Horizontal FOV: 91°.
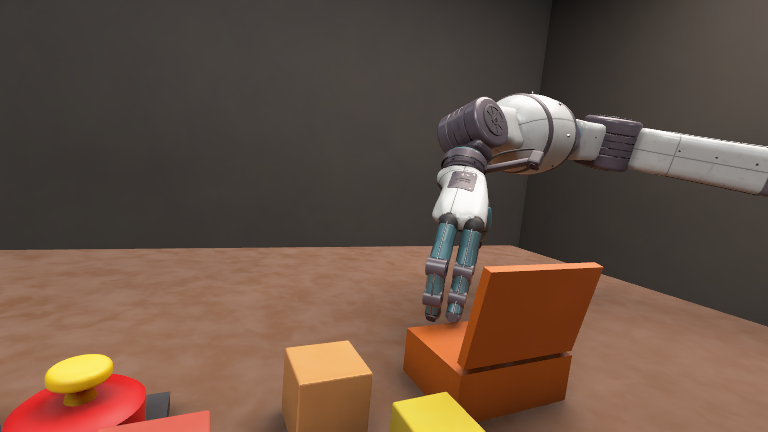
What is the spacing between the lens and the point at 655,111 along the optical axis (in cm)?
242.6

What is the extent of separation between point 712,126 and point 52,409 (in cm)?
288.0

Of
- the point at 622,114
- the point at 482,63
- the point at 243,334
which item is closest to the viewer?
the point at 243,334

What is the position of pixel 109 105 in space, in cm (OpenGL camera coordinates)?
(-148.0, 59.6, -205.5)

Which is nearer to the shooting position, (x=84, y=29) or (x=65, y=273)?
(x=65, y=273)

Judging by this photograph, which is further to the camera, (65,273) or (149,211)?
(149,211)

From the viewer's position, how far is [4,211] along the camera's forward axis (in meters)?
1.944

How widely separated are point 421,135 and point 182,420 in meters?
2.765

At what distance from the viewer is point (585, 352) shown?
51.7cm

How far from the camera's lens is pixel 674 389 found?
441mm

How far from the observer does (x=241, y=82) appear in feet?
7.561

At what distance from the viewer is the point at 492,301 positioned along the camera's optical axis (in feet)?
1.042

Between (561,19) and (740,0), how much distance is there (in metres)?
1.228

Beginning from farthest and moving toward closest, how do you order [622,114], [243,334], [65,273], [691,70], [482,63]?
[482,63] > [622,114] > [691,70] > [65,273] > [243,334]

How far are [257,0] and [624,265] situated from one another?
2896 millimetres

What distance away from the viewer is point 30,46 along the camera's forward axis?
188.7 centimetres

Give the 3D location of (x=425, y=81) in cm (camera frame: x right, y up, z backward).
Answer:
(30.6, 99.3, -281.3)

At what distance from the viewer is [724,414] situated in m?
0.400

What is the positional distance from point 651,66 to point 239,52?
8.502ft

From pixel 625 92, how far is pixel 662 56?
0.280 m

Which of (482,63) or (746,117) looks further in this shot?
(482,63)

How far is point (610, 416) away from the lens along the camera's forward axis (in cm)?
37.8

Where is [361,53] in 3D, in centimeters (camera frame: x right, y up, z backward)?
(-15.2, 110.1, -258.2)
